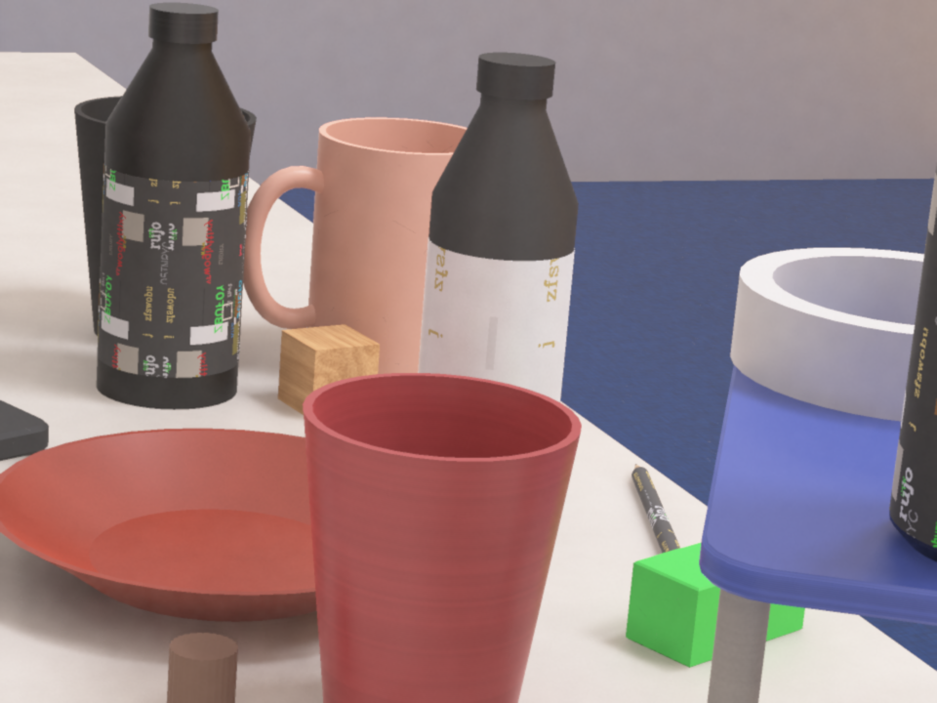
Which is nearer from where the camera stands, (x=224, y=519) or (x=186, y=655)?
(x=186, y=655)

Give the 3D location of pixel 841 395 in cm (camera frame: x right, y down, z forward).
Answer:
(9.9, 1.2, 62.7)

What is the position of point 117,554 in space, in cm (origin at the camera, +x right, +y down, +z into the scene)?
(-12.9, 7.4, 86.9)

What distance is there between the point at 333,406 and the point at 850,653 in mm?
221

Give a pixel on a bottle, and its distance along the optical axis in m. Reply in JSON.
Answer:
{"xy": [174, 224], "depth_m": 1.024}

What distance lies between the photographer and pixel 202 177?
3.351ft

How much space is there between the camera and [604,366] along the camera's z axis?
12.093ft

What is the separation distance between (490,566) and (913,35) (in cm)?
464.9

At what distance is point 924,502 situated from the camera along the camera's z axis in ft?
1.707

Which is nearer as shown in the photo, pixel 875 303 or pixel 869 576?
pixel 869 576

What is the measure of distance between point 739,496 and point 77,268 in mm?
764

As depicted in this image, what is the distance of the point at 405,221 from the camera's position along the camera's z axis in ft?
3.513

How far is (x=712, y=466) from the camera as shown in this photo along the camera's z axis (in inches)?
128.46

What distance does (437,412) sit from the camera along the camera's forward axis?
0.775 metres

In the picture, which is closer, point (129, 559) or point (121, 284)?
point (129, 559)

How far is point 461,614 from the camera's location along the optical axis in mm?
715

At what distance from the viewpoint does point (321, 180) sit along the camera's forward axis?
1088 mm

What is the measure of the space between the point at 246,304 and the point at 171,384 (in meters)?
0.184
